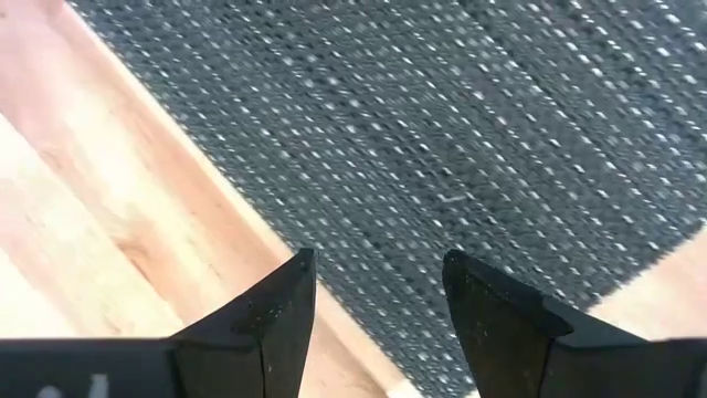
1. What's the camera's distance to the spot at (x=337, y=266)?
Approximately 12.6 cm.
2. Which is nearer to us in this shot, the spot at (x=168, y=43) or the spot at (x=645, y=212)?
The spot at (x=645, y=212) is closer to the camera.
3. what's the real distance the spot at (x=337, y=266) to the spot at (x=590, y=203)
roughly 8.3 cm
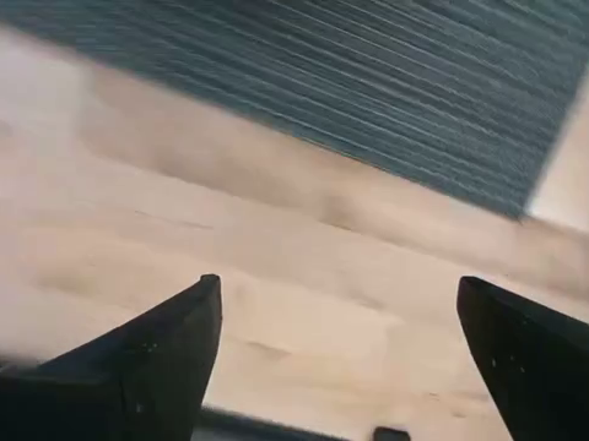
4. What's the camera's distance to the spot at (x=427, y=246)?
Approximately 25.6 cm.
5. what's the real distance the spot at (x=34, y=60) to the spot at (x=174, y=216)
roughly 11.6 cm
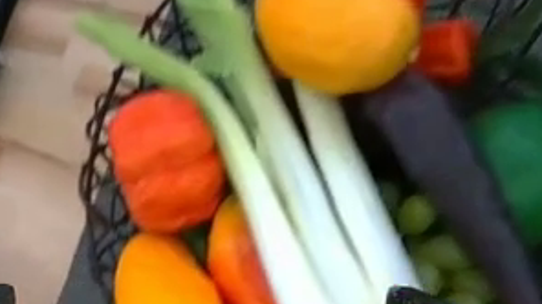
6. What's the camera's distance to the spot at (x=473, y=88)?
Approximately 36.9 cm.
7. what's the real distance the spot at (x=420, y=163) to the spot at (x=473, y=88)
roughly 9.0 cm
